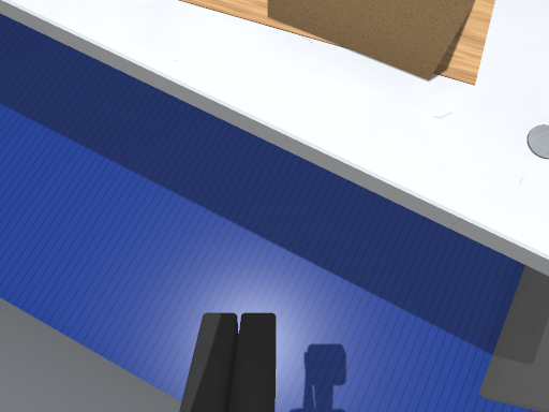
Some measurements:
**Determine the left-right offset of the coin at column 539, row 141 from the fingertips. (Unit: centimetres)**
18.6 cm to the right

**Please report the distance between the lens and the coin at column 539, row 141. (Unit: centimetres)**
32.2 cm

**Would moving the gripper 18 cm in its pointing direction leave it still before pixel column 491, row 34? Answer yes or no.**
Yes

